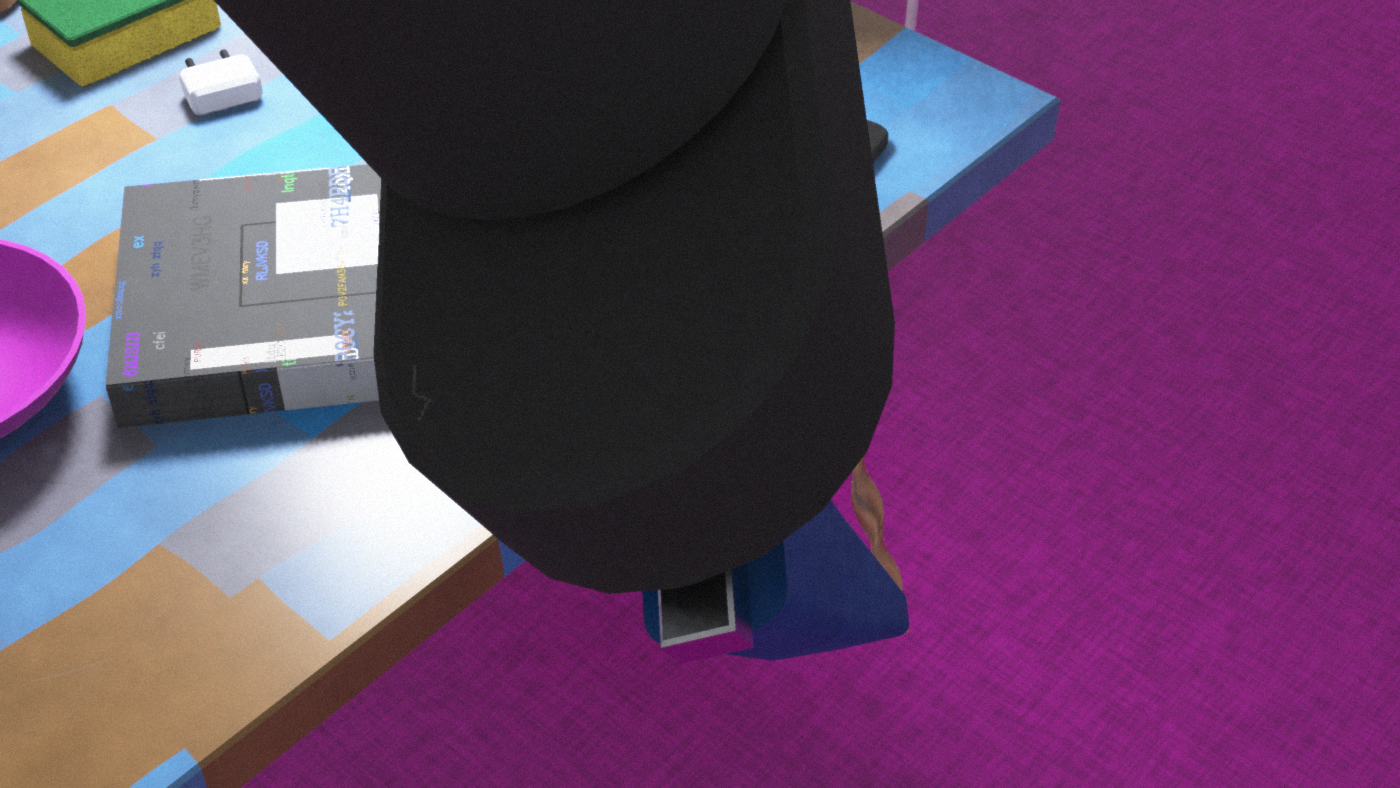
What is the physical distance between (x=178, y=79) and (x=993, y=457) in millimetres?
1294

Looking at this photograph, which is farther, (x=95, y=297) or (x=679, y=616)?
(x=95, y=297)

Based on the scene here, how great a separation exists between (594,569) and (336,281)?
2.169 feet

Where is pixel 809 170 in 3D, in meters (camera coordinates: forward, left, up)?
(0.182, -0.011, 0.022)

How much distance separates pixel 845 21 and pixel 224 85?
79.4 centimetres

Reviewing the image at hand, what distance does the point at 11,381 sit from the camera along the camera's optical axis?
0.810 metres

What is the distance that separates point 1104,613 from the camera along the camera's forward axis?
193.3cm

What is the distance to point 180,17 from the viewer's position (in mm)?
995

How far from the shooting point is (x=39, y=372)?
2.657ft

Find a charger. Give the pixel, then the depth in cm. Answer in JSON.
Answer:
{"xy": [220, 84], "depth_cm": 95.3}

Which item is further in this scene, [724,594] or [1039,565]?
[1039,565]

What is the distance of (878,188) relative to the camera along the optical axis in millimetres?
922

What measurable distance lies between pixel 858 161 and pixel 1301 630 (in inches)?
72.69

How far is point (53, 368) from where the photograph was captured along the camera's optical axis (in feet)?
2.641

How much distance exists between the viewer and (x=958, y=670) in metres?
1.877

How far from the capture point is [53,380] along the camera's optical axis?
76.8cm

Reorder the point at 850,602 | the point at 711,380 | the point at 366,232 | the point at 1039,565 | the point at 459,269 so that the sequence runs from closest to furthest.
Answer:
1. the point at 711,380
2. the point at 459,269
3. the point at 850,602
4. the point at 366,232
5. the point at 1039,565

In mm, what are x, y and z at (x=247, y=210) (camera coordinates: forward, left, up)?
(864, 214, 87)
